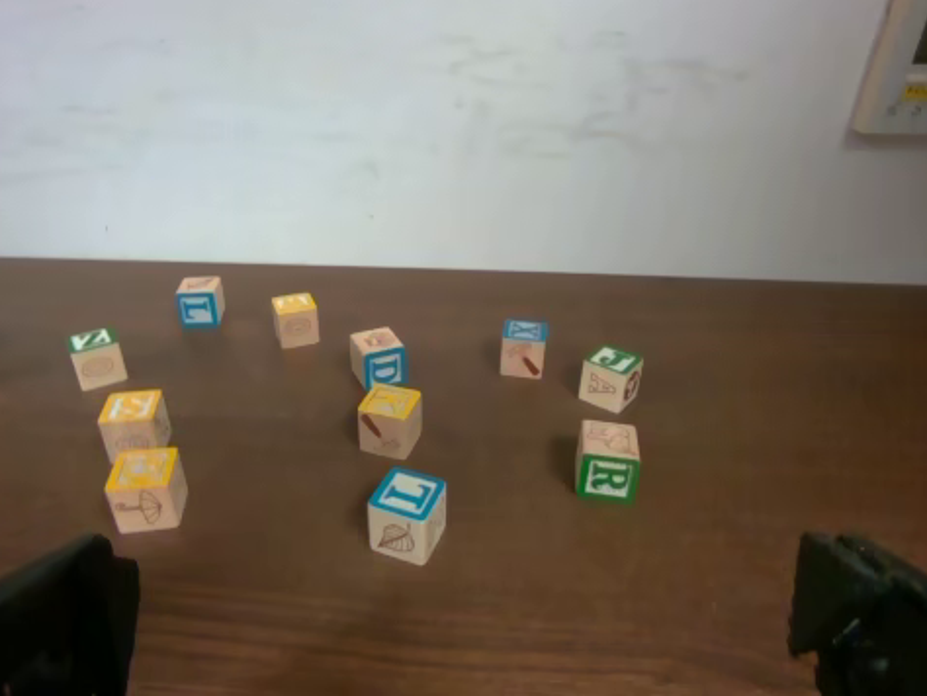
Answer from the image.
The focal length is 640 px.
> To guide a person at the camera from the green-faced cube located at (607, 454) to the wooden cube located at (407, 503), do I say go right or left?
left
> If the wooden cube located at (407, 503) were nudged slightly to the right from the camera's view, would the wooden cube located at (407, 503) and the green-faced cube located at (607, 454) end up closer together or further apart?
closer together
